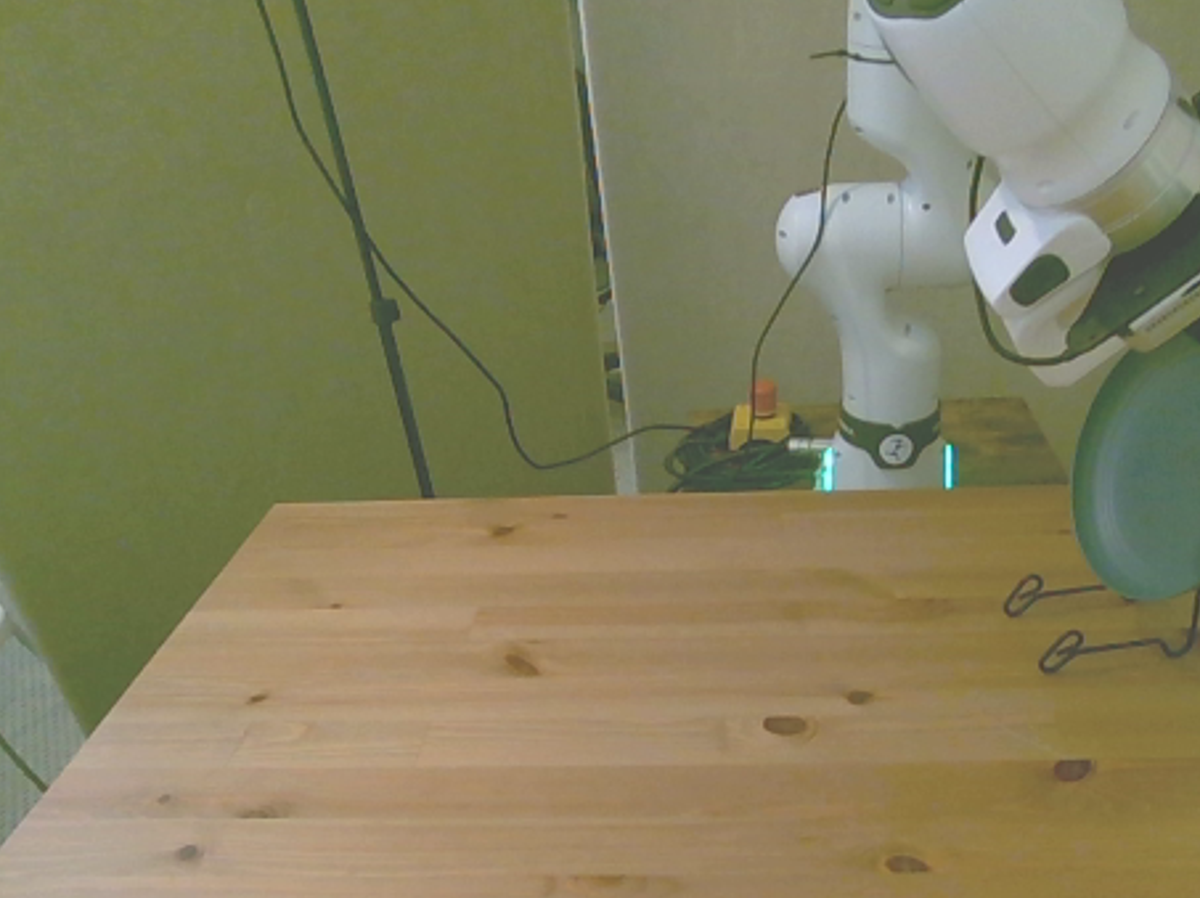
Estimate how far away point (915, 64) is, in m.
0.441
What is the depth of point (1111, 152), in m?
0.463
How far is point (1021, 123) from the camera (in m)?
0.447
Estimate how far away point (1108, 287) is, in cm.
55.5
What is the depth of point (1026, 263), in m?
0.520
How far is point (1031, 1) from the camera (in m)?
0.410
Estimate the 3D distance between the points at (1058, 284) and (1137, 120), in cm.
8.9
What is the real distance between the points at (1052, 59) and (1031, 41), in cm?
1.3
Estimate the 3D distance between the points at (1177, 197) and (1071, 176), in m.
0.056
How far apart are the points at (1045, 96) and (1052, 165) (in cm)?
4.0
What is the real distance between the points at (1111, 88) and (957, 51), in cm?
7.4
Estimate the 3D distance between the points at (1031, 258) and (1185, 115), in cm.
9.0
